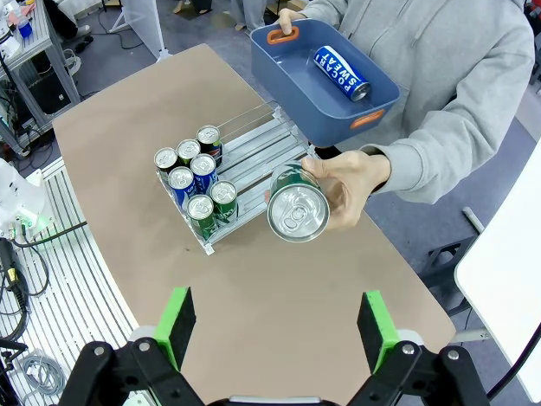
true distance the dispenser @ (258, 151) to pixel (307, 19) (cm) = 35.6
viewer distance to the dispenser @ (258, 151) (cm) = 80.4
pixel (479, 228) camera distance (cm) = 174.2
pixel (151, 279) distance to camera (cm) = 64.9
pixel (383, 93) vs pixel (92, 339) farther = pixel (92, 339)
